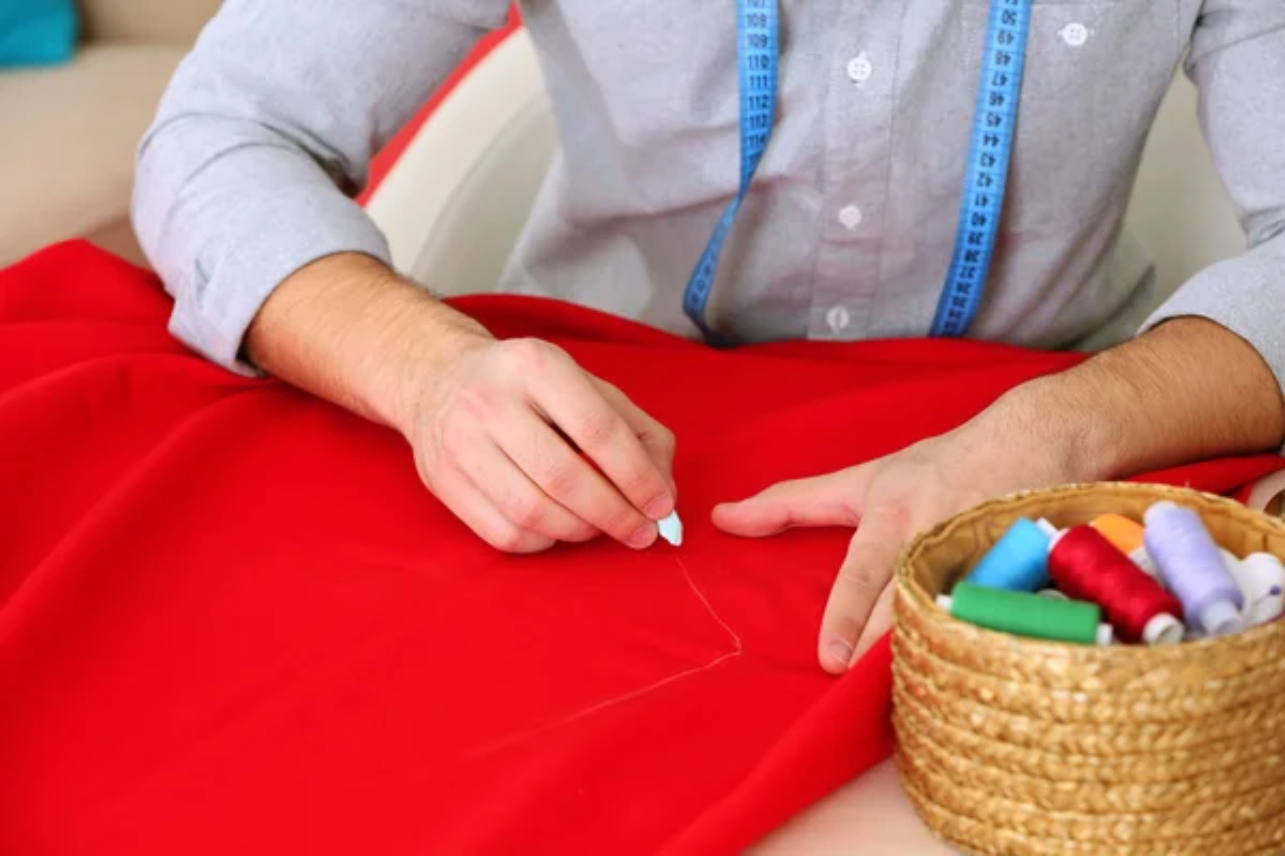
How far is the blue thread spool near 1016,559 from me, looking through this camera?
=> About 91.2 cm.
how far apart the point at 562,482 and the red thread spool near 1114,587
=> About 30.7 cm.
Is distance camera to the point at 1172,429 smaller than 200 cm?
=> Yep.
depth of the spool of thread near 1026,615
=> About 86.3 cm.
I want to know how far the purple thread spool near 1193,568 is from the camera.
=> About 88.1 cm.
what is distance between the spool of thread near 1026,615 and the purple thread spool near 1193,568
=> About 6.6 cm.
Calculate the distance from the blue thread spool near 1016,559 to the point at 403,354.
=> About 41.5 cm.
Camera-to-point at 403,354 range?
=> About 122.9 cm.
